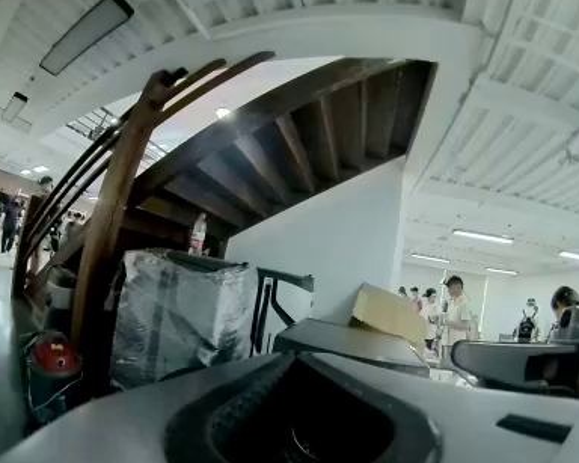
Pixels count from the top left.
Has point [128, 226] got more than 300 cm of space between it and the camera? True or false?
False
Has point [343, 245] got more than 500 cm of space between it and the camera? True or false?
False
Has point [358, 133] got more than 300 cm of space between it and the camera? True or false?
False
